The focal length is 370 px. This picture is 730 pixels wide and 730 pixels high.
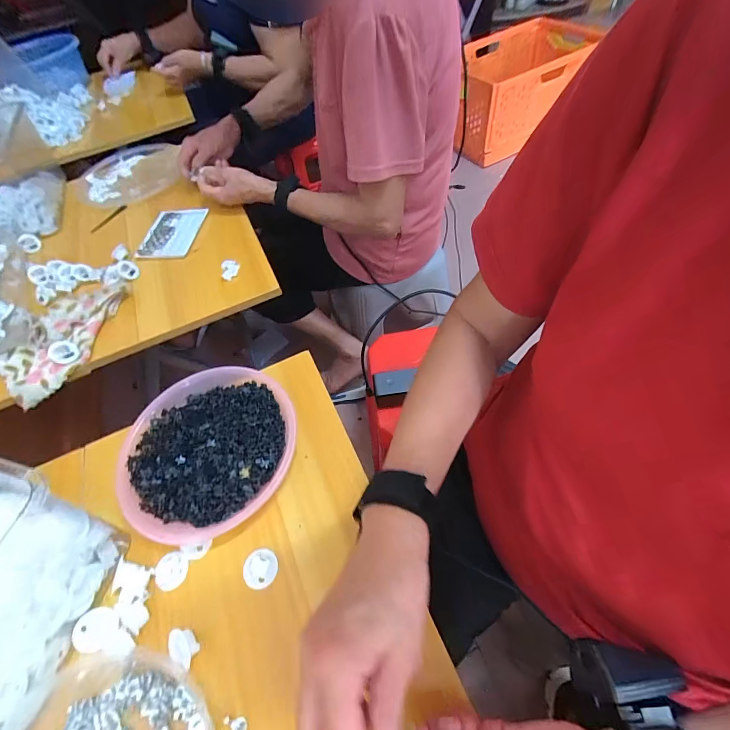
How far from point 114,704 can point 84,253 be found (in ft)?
2.479

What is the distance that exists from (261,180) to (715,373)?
2.204ft

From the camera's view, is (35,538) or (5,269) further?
(5,269)

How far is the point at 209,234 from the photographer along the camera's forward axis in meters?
0.722

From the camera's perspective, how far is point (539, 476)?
30.8 cm

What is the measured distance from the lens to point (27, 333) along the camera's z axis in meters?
0.537

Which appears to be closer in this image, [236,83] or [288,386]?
[288,386]

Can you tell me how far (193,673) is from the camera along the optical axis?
12.47 inches

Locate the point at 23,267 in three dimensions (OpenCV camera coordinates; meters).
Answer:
(-0.611, -0.175, 0.661)

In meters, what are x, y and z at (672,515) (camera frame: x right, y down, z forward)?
(0.180, 0.088, 0.216)

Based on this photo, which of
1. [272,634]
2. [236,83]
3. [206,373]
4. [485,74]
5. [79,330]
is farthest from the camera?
[485,74]

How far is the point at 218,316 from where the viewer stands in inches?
22.53

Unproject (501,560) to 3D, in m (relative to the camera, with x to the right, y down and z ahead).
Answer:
(0.146, 0.209, 0.397)

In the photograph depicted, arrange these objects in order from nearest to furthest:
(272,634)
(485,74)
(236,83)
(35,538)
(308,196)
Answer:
(35,538)
(272,634)
(308,196)
(236,83)
(485,74)

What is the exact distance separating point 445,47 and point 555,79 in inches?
52.21

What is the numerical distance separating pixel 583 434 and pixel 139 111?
1376 mm

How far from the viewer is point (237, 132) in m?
0.749

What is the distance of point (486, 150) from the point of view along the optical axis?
1548 millimetres

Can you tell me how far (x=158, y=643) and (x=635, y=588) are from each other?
389mm

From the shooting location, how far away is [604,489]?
0.834 feet

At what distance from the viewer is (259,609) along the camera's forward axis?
341 mm

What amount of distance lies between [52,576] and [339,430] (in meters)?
0.280

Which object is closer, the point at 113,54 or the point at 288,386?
the point at 288,386
